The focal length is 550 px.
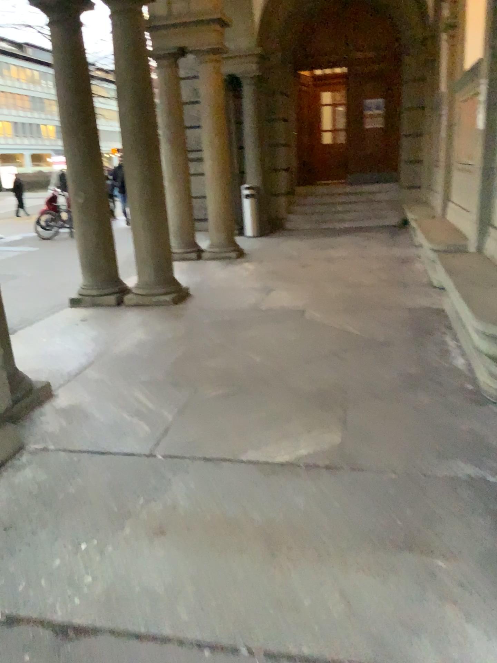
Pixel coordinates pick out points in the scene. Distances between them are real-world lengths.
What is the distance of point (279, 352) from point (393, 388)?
1.02m

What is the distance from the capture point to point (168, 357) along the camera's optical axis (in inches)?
167

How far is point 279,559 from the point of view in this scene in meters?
2.08

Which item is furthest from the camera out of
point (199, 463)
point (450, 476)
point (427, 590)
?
point (199, 463)

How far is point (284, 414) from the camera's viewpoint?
10.5 ft

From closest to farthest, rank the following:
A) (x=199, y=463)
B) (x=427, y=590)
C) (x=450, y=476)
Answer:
(x=427, y=590) < (x=450, y=476) < (x=199, y=463)

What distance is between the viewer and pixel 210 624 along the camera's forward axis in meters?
1.81

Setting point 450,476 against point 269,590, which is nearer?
point 269,590

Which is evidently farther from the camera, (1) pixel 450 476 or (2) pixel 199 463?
(2) pixel 199 463

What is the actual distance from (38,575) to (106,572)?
25 cm

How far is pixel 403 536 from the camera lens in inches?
85.0

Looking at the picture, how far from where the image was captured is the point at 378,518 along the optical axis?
7.45 feet

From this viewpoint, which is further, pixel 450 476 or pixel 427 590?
pixel 450 476

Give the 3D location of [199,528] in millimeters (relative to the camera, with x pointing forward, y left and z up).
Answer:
(2283, 200, -848)

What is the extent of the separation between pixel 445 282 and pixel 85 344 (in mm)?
2936

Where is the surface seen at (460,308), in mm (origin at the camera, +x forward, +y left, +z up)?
(3535, -1373, 103)

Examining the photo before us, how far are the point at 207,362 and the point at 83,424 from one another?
3.70 ft

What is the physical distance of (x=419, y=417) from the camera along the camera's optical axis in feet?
10.0

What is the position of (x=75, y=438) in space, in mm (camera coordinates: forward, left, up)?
(3072, 964, -634)

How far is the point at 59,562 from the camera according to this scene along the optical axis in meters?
2.13

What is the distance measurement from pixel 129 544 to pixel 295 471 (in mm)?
840

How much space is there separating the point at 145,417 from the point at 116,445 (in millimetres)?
338

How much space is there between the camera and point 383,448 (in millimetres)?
2777
